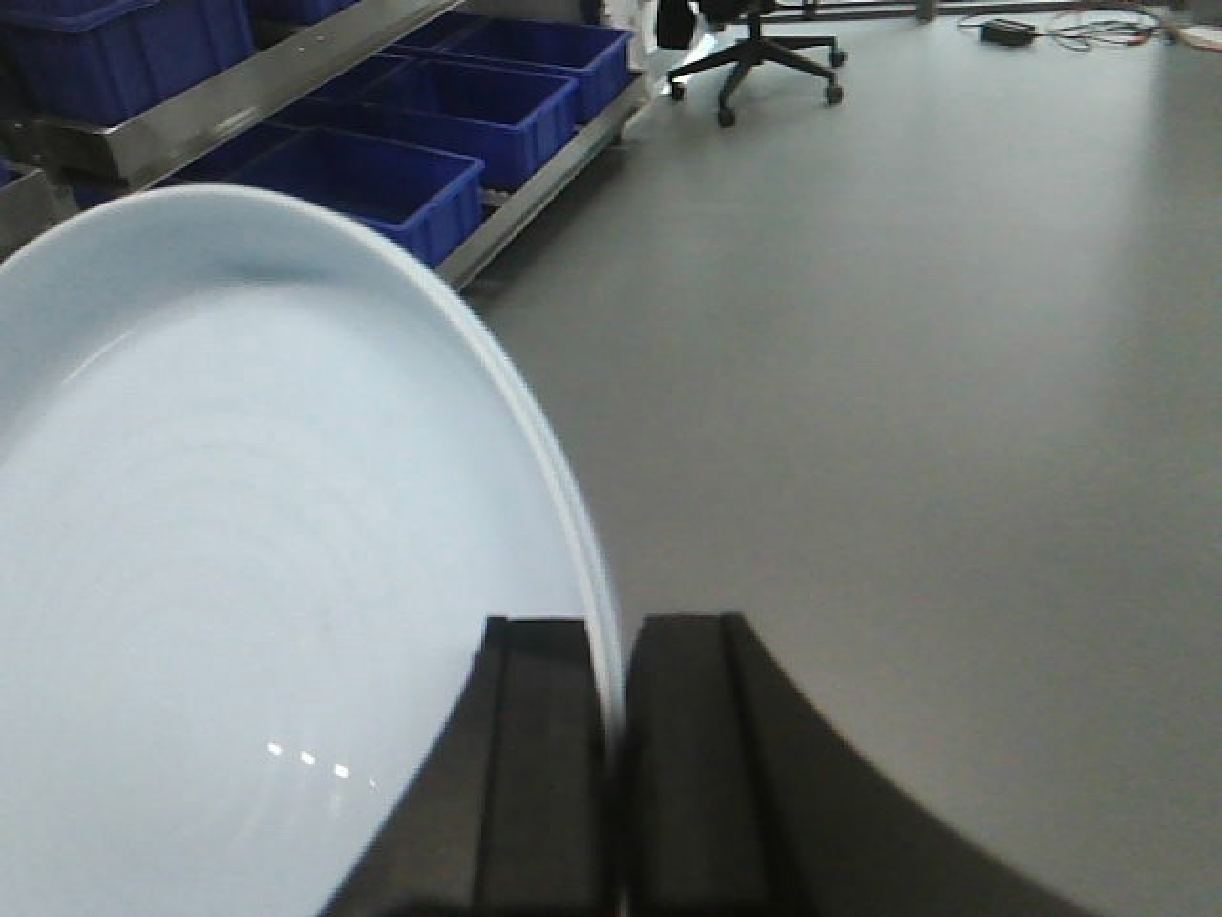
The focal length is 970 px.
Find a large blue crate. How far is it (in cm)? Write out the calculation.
Location: (409, 191)
Opposite edges: (287, 142), (477, 223)
Size in pixels = √((477 - 287)² + (223 - 142)²) = 207 px
Physical size ≈ 49.7 cm
Depth = focal length · physical size / size in pixels = 970 · 49.7 / 207 = 232.9 cm
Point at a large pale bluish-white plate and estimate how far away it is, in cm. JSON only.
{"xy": [281, 472], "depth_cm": 17.8}
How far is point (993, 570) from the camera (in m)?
1.450
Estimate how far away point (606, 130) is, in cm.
286.2
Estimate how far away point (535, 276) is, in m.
2.541
